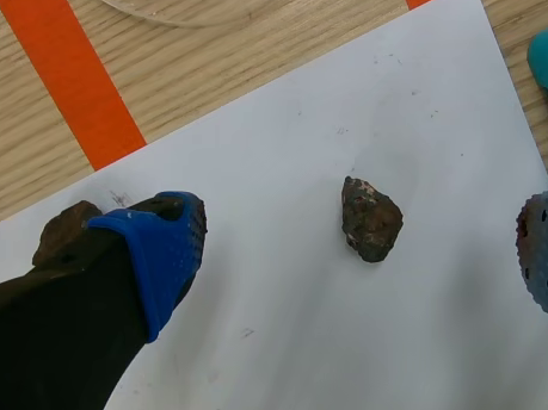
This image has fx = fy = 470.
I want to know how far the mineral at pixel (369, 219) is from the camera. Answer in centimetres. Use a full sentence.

The mineral at pixel (369, 219) appears at a camera distance of 14.1 centimetres.

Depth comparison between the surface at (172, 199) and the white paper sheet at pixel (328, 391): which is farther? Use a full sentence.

Given the surface at (172, 199) and the white paper sheet at pixel (328, 391), the farther one from the lens is the white paper sheet at pixel (328, 391).

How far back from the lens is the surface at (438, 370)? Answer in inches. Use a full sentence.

In this image, the depth of the surface at (438, 370) is roughly 6.6 inches.

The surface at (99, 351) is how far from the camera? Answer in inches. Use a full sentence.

The distance from the camera to the surface at (99, 351) is 3.4 inches.

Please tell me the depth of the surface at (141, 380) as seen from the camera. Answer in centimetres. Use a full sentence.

Looking through the camera, the surface at (141, 380) is about 17.6 centimetres away.

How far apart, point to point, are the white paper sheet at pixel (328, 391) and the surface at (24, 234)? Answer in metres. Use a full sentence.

The distance of the white paper sheet at pixel (328, 391) from the surface at (24, 234) is about 0.121 metres.

